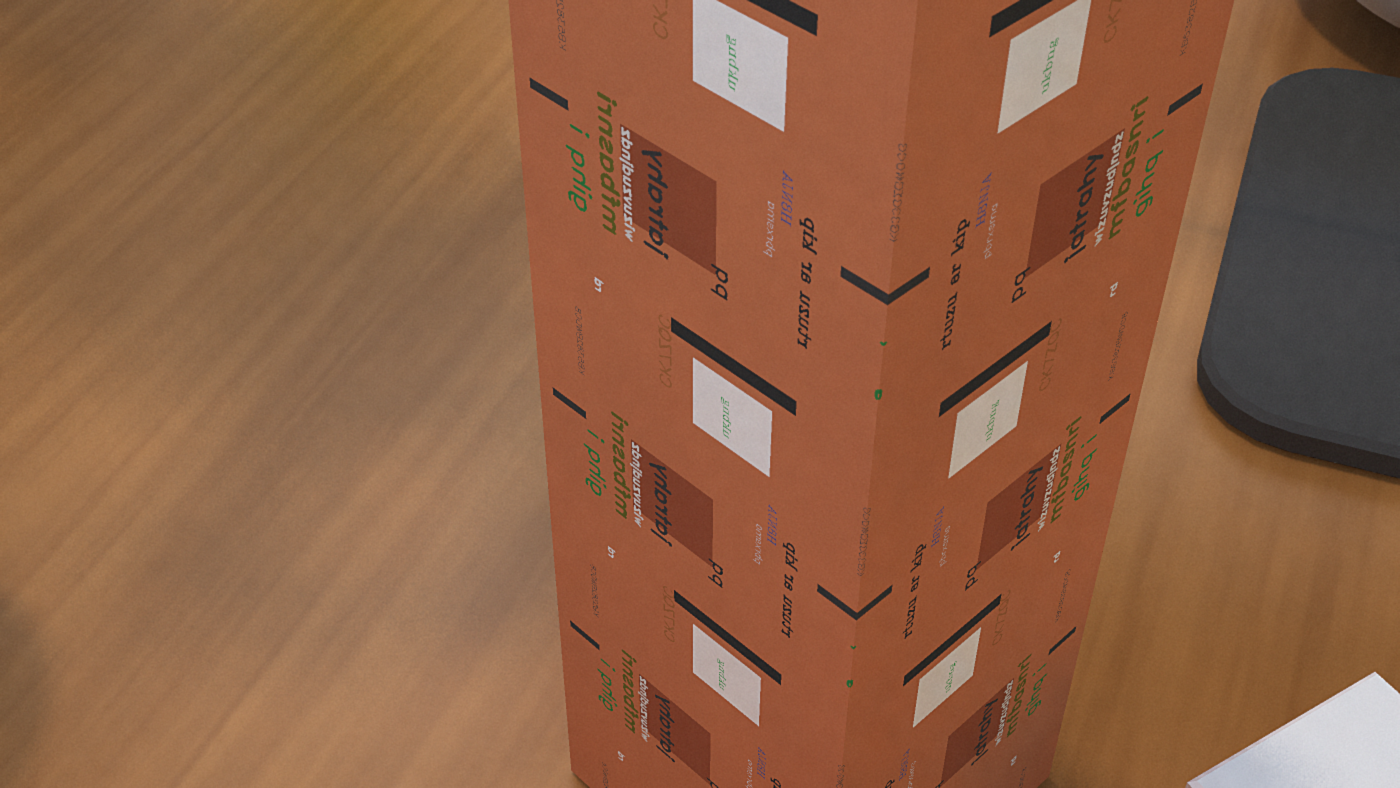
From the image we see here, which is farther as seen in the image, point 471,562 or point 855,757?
point 471,562

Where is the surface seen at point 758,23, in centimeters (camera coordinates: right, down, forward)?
(0.7, -4.2, 19.7)

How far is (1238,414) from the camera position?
42.2 cm

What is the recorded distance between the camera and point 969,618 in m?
0.28

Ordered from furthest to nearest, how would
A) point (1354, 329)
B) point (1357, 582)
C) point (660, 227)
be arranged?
point (1354, 329), point (1357, 582), point (660, 227)

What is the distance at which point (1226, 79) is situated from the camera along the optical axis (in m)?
0.54

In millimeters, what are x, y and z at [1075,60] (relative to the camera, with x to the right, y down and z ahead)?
(45, -40, 208)

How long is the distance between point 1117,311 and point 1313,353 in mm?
199

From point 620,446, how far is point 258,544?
0.16 meters

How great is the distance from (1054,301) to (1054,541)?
0.06 meters

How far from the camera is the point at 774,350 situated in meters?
0.23

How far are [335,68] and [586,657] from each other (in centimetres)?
28.9

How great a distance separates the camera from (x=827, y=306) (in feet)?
0.70

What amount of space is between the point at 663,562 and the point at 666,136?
0.08 meters

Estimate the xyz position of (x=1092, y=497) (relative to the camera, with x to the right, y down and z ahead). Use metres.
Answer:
(0.065, 0.017, 0.288)

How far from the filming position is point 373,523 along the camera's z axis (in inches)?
15.87

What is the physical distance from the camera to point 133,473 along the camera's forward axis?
16.33 inches

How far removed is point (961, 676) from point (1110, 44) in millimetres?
116

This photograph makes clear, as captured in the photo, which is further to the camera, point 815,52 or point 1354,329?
point 1354,329

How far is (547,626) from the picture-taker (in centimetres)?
38.1

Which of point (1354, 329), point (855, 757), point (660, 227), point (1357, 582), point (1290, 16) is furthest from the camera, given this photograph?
point (1290, 16)

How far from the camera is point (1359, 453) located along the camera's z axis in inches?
16.20
